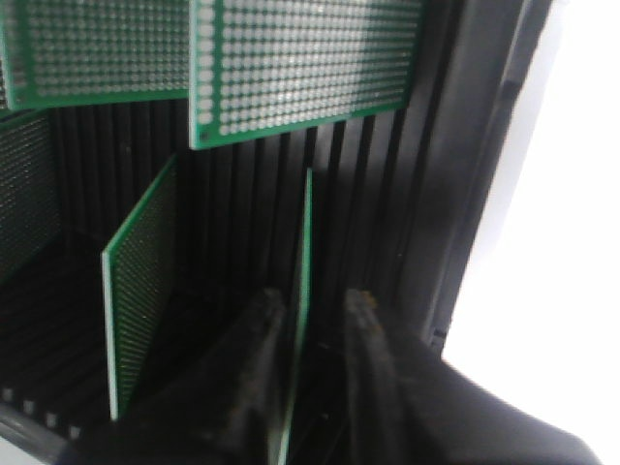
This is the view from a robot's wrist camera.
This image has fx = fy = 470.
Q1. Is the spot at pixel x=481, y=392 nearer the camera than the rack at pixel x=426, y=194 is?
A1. Yes

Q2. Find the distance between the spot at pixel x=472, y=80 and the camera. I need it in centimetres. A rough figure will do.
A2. The camera is 13 centimetres from the spot at pixel x=472, y=80.

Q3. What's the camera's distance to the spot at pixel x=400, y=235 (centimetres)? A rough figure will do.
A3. Roughly 16 centimetres.

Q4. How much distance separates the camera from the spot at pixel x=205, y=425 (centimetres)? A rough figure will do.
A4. It's about 6 centimetres away.

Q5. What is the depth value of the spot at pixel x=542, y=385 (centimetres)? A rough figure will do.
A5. Looks like 18 centimetres.

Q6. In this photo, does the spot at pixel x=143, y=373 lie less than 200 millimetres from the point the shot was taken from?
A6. Yes

